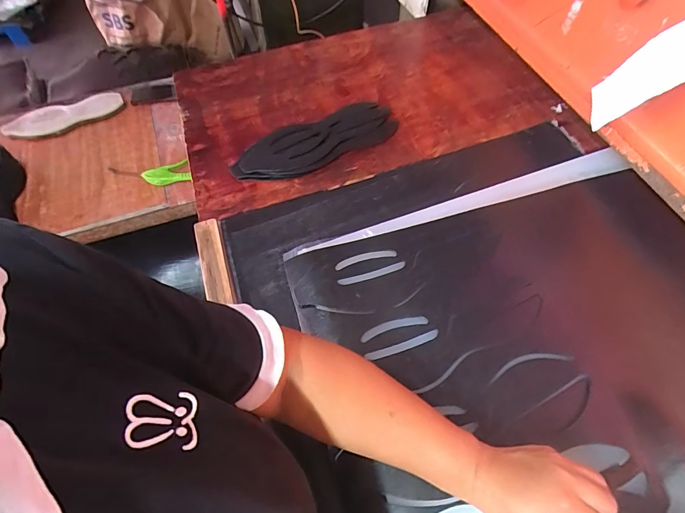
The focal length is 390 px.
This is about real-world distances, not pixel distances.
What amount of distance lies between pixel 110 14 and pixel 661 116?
2408 mm

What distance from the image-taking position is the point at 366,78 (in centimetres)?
77.3

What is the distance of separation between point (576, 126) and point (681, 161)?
22.8 centimetres

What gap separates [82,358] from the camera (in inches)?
6.81

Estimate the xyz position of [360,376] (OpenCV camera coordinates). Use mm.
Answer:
(15, 103, 332)

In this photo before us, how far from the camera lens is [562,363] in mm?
432

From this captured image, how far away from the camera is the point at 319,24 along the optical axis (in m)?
1.838

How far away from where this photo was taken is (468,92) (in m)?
0.736

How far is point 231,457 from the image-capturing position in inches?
8.56

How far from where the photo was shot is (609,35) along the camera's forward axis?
519mm

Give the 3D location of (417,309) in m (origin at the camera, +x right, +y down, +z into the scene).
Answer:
(0.091, 0.065, 0.474)

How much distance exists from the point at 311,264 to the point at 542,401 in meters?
0.310

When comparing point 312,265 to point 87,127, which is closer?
point 312,265

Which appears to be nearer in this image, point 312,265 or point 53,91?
point 312,265

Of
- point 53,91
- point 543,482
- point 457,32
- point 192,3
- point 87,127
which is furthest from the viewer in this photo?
point 192,3

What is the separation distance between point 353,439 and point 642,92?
18.72 inches

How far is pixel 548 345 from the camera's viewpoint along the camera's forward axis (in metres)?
0.445

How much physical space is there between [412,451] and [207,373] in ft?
0.635

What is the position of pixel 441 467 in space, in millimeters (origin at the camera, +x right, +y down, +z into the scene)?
(83, 177, 326)

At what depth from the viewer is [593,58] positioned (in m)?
0.554

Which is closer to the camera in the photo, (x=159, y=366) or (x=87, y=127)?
(x=159, y=366)

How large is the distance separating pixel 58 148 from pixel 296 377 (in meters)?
1.070

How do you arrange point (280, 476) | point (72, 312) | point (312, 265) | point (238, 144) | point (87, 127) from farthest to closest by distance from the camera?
point (87, 127) → point (238, 144) → point (312, 265) → point (280, 476) → point (72, 312)
